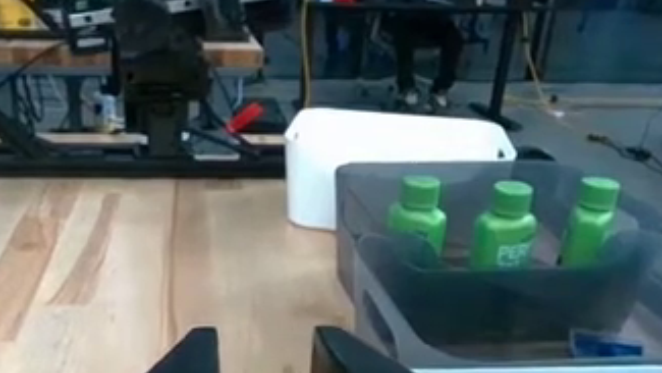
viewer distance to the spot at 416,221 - 17.0 inches
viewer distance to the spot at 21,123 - 27.1 inches
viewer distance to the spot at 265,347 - 16.5 inches
